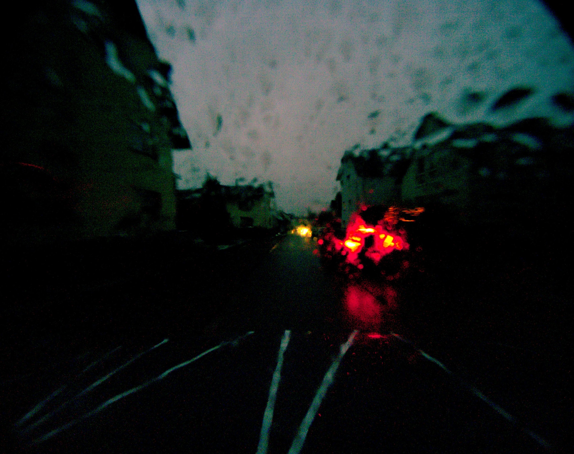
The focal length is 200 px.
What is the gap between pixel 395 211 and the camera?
12.8 m

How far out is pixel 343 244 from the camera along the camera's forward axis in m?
7.12

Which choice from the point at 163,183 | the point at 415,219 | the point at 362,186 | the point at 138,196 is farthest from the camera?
the point at 362,186

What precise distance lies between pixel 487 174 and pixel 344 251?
10653 mm

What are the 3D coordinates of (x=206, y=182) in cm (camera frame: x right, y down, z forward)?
(-648, -375, 1607)

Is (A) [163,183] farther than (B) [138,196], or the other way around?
(A) [163,183]

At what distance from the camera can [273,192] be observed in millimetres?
38615

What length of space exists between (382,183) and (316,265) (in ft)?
50.2

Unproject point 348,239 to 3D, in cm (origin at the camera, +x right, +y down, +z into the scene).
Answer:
(206, 35, 695)

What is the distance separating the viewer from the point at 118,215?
7.45 meters

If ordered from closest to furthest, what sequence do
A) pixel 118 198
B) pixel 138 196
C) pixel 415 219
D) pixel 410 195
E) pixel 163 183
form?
pixel 118 198, pixel 138 196, pixel 163 183, pixel 415 219, pixel 410 195

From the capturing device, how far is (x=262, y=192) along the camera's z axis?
1228 inches

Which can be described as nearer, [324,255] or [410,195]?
[324,255]

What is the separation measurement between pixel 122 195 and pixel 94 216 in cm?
151

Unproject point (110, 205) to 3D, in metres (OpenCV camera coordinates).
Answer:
(-6.24, -0.84, 7.09)

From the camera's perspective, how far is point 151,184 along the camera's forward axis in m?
9.62

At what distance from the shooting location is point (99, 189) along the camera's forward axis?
666 centimetres

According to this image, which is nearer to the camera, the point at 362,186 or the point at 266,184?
the point at 362,186

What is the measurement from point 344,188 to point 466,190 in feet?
57.7

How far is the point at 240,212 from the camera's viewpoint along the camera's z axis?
31.1 m

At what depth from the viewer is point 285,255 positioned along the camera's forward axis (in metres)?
11.7

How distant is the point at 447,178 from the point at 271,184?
1069 inches

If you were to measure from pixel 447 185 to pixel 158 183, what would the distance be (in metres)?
17.0
